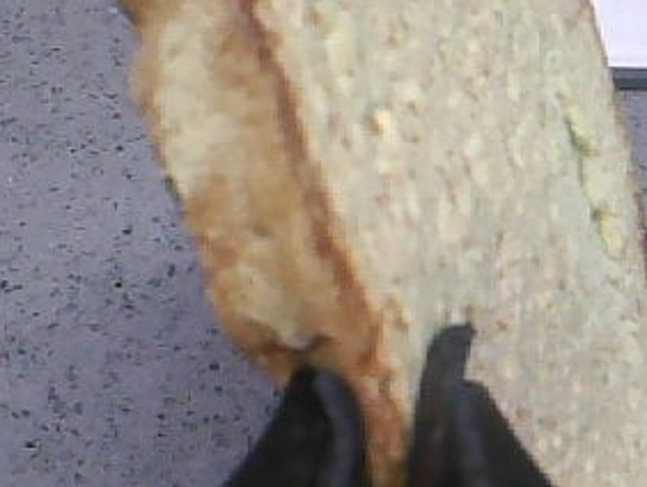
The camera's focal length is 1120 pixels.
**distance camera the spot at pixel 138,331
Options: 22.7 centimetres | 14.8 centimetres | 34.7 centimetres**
34.7 centimetres

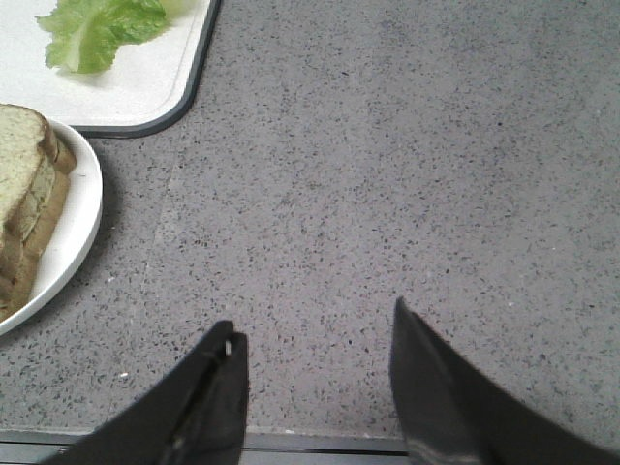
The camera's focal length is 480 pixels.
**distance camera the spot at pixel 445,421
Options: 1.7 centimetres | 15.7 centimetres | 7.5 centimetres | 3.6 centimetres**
7.5 centimetres

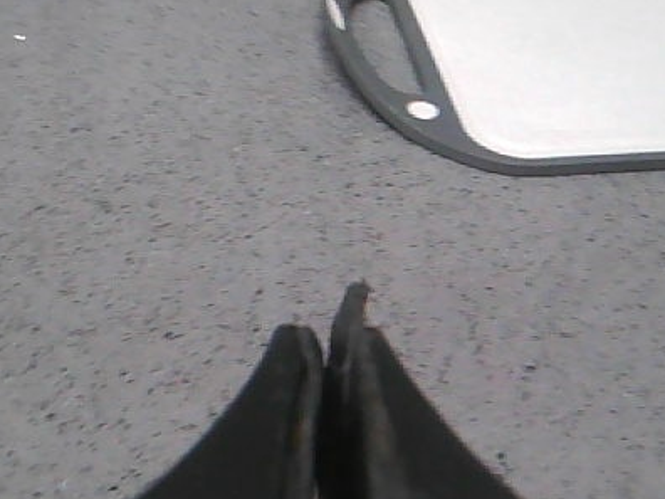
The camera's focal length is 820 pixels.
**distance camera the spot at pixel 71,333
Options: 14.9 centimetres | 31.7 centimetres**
31.7 centimetres

